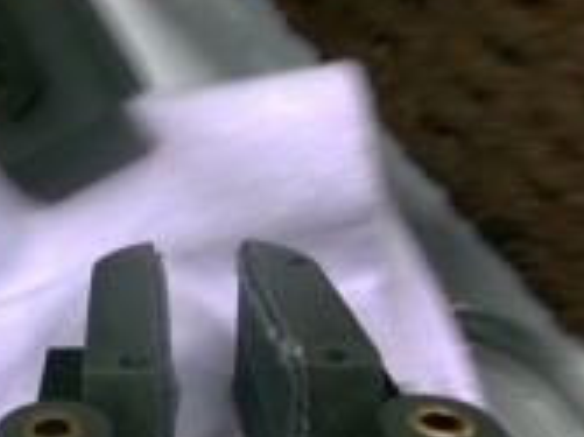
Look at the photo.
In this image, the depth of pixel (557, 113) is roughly 15 centimeters.
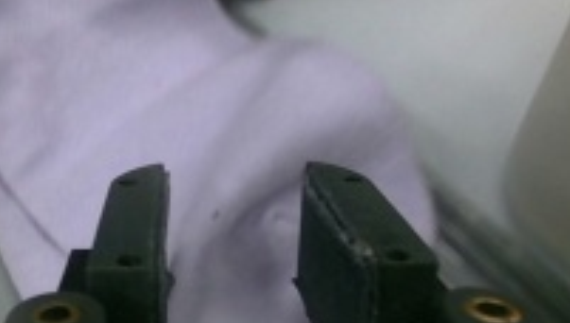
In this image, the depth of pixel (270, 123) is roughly 12 centimeters.
